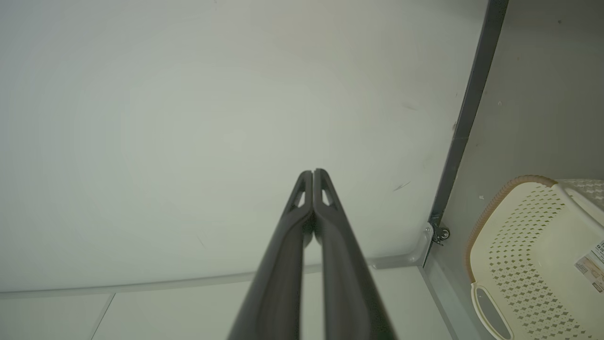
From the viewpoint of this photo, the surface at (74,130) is 488 mm away.
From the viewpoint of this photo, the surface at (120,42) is 413 mm away.
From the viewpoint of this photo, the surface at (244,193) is 640 mm away.
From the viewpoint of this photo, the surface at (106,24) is 395 mm away.
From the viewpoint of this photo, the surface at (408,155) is 607 mm away.
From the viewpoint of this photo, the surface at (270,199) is 662 mm away.
